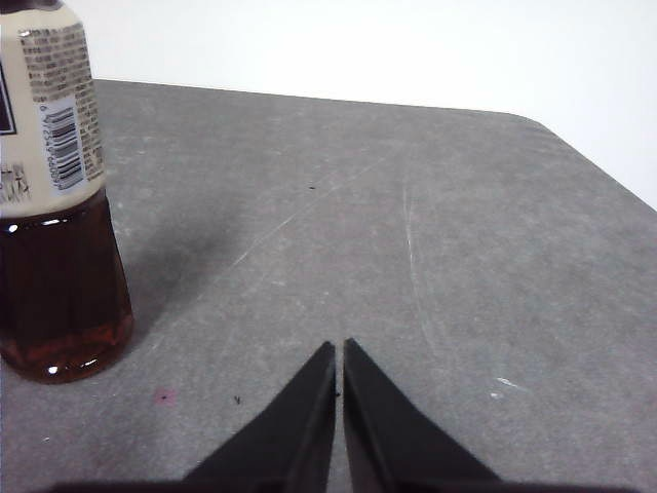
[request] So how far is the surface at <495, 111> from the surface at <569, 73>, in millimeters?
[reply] About 112 millimeters
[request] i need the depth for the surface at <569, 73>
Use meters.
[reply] About 0.682 meters
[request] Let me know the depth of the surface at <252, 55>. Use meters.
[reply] About 0.635 meters
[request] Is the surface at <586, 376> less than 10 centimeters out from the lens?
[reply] No
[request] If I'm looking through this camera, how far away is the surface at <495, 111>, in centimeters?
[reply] About 71.6 centimeters
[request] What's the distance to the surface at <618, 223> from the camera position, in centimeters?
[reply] About 47.4 centimeters
